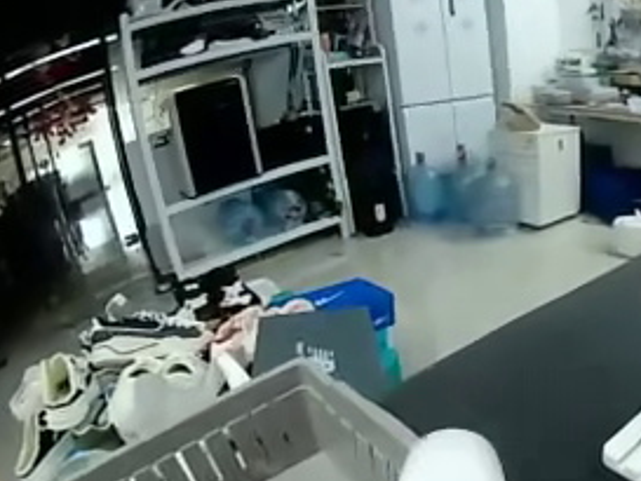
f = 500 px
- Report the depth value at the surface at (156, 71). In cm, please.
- 270.2 cm.
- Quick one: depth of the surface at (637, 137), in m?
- 2.879 m.
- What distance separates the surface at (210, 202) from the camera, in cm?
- 318.9 cm.
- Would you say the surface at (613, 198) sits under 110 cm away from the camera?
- Nope.
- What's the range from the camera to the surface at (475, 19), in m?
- 3.337 m.
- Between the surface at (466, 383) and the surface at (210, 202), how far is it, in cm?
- 293.4 cm.
